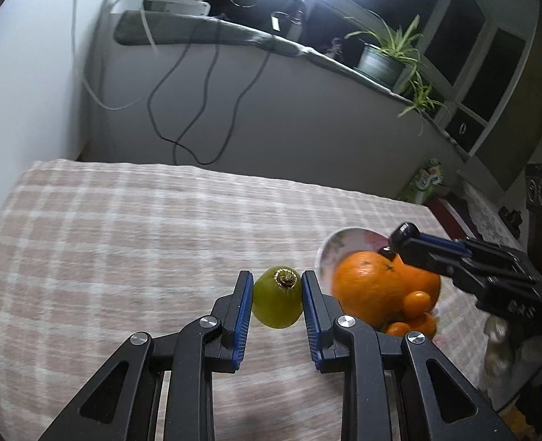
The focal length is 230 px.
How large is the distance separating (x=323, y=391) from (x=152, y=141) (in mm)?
563

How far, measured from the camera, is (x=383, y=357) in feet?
0.206

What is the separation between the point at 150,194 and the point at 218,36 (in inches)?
14.37

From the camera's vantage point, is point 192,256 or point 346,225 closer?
point 192,256

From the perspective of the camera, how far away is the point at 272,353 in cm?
16.3

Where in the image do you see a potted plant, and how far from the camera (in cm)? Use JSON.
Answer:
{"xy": [386, 59], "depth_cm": 50.7}

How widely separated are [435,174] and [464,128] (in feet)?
4.910

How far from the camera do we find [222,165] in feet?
2.014

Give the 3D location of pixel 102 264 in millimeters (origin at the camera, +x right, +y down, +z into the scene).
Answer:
(-143, 38, 156)

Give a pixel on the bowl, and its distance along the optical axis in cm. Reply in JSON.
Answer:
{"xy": [342, 240], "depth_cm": 24.4}

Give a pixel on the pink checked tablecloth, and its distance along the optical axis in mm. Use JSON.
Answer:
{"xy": [130, 239], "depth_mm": 184}

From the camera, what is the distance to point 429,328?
162 mm

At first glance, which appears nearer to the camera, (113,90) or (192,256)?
(192,256)

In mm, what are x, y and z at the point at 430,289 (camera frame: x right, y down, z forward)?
(161, 71, 186)

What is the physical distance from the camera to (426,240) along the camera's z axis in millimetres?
147

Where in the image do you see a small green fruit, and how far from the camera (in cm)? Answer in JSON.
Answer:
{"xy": [276, 302], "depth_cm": 11.0}

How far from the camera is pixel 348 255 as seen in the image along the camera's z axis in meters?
0.245

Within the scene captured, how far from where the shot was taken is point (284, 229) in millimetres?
268

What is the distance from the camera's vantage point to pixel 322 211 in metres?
0.322

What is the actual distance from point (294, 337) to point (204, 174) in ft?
0.707

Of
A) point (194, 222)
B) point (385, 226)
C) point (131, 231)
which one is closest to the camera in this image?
point (131, 231)
